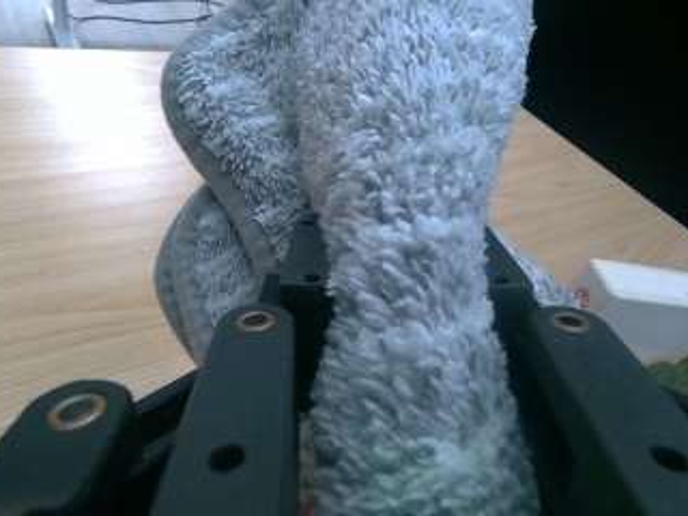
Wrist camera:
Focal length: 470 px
<question>Camera-to-point at (499, 426) range?
Options: 22 millimetres | 39 millimetres | 68 millimetres | 119 millimetres</question>
<answer>68 millimetres</answer>
<question>Taking 70 millimetres as the threshold, is the point at (263, 142) beyond it from the camera?
Options: Yes | No</question>
<answer>Yes</answer>
<question>Distance of the point at (433, 99) from camera < 54 millimetres?
Options: No | Yes</question>
<answer>No</answer>
